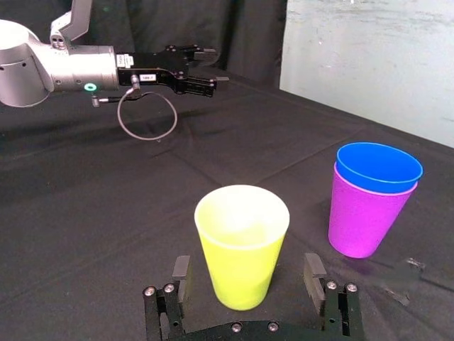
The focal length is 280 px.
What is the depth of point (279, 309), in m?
0.217
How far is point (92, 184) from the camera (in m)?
0.359
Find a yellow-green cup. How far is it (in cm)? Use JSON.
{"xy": [242, 219], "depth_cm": 22.1}
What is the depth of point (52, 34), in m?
0.312
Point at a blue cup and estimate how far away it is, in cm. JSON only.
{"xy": [377, 167], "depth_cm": 25.6}
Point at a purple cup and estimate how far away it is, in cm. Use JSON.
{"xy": [363, 216], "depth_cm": 22.3}
